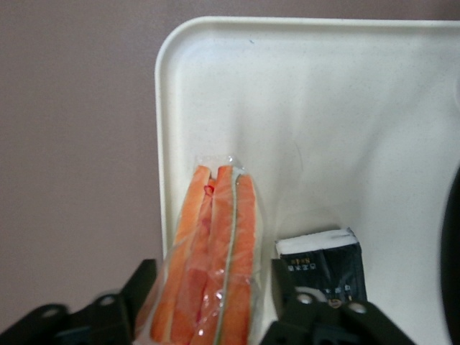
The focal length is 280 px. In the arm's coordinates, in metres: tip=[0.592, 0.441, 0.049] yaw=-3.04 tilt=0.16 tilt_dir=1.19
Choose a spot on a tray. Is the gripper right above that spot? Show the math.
Tray: pixel (323, 108)
Going straight down, the gripper lands at: (215, 268)
Gap right in the image ≈ 0.066 m
Gap up in the image ≈ 0.084 m
Image right, in the arm's axes = (cos(yaw), sin(yaw)) = (cos(-3.04), sin(-3.04)) = (-0.995, -0.101)
Image up, in the arm's axes = (-sin(yaw), cos(yaw)) = (0.101, -0.995)
Move = gap right × image right + gap up × image up = 0.066 × (-0.995, -0.101) + 0.084 × (0.101, -0.995) = (-0.057, -0.090) m
Goal = tip + move = (0.592, 0.441) + (-0.057, -0.090) = (0.535, 0.351) m
Distance to move = √((-0.057)² + (-0.090)²) = 0.107 m
Lined up (within 0.02 m)? 0.107 ≥ 0.02, so no
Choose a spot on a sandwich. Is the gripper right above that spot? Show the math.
Sandwich: pixel (215, 251)
Going straight down, the gripper lands at: (215, 268)
Gap right in the image ≈ 0.002 m
Gap up in the image ≈ 0.016 m
Image right, in the arm's axes = (cos(yaw), sin(yaw)) = (cos(-3.04), sin(-3.04)) = (-0.995, -0.101)
Image up, in the arm's axes = (-sin(yaw), cos(yaw)) = (0.101, -0.995)
Move = gap right × image right + gap up × image up = 0.002 × (-0.995, -0.101) + 0.016 × (0.101, -0.995) = (0.000, -0.016) m
Goal = tip + move = (0.592, 0.441) + (0.000, -0.016) = (0.592, 0.425) m
Distance to move = √(0.000² + (-0.016)²) = 0.016 m
Lined up (within 0.02 m)? 0.016 < 0.02, so yes
